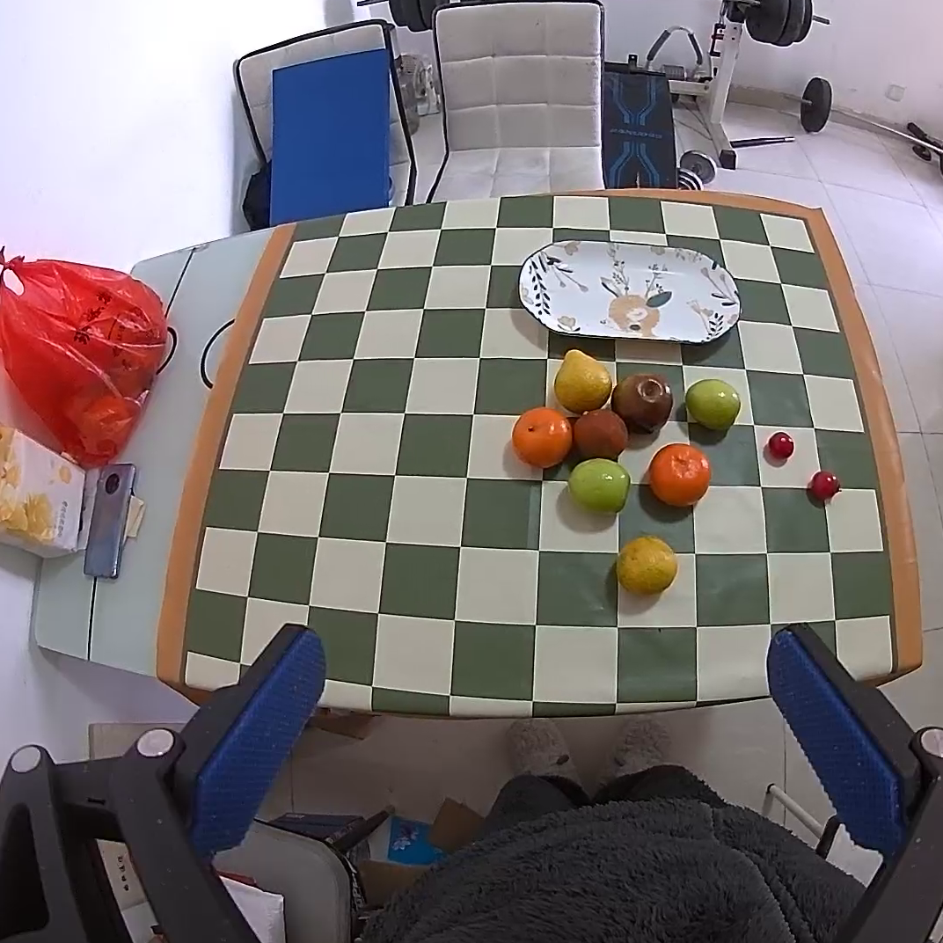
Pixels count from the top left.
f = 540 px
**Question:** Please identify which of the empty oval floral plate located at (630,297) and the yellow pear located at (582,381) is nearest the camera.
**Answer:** yellow pear

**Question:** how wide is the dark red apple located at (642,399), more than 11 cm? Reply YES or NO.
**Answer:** NO

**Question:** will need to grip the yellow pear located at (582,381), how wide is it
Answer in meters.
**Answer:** 0.060

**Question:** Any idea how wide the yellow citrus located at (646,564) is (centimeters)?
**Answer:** 6.0

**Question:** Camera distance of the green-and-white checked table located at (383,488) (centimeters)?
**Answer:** 55.7

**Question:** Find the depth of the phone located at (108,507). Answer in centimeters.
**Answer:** 54.1

